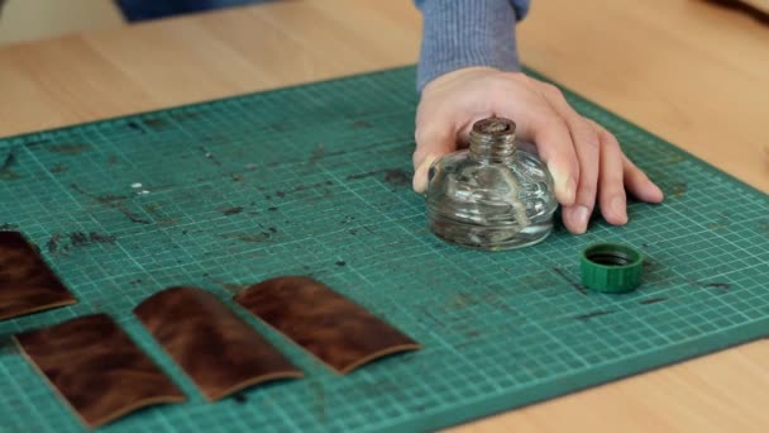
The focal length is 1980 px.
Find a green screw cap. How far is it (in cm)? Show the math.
Location: (611, 267)
Opposite edges: (579, 266), (643, 269)
Apparent size = √((643 - 579)² + (269 - 266)²) = 64 px
Actual size ≈ 2.9 cm
Distance from the camera = focal length × actual size / apparent size = 1980 × 2.9 / 64 = 89.7 cm
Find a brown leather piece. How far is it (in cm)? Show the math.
Location: (323, 322)
Opposite edges: (243, 290), (420, 348)
Apparent size = √((420 - 243)² + (348 - 290)²) = 186 px
Actual size ≈ 8.1 cm
Distance from the camera = focal length × actual size / apparent size = 1980 × 8.1 / 186 = 86.2 cm
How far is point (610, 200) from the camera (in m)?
0.97
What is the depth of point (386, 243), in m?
0.94
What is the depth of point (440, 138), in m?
1.00
